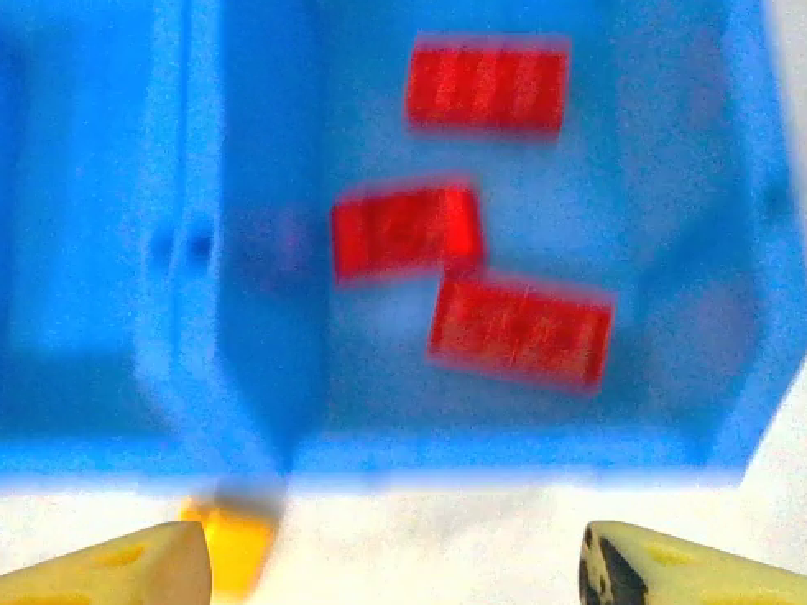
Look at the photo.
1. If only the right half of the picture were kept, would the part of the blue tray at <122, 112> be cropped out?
Yes.
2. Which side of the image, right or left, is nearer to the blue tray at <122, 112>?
Left.
